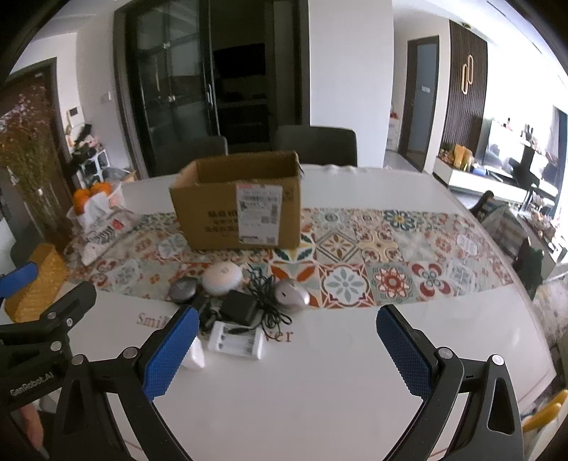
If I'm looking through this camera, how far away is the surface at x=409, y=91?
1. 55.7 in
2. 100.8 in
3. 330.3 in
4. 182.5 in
2
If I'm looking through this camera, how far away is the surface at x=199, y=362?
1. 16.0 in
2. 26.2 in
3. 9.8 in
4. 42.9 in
3
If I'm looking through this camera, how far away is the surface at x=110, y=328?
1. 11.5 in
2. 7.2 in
1
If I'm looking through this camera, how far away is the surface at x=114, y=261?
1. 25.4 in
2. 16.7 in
2
